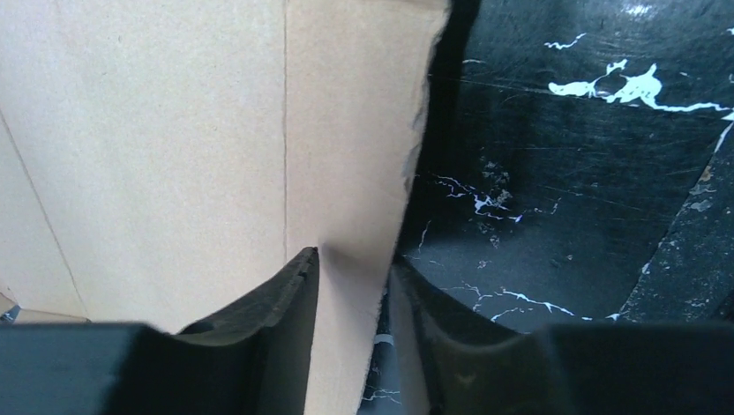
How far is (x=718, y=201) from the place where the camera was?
0.364 ft

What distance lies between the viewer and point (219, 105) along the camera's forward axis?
0.483ft

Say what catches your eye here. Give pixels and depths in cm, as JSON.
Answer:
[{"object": "paper box", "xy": [211, 129], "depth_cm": 15.4}]

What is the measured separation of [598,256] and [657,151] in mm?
39

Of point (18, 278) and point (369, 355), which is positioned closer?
point (369, 355)

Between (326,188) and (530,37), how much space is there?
8.6cm

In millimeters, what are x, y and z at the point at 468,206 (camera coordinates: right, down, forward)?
(36, 0, 136)

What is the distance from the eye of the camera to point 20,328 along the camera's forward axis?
0.106 feet

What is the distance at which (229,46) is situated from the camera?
0.133m

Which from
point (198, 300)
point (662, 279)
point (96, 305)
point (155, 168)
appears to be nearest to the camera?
point (662, 279)

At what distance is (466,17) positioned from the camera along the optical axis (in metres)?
0.107

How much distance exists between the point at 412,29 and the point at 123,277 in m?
0.223

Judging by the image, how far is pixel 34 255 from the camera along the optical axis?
250mm

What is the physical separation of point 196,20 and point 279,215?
80mm

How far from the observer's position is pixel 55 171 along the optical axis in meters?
0.198

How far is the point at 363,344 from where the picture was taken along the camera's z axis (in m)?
0.192

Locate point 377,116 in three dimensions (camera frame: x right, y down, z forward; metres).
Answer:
(0.003, -0.031, 0.130)

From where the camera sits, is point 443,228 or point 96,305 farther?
point 96,305
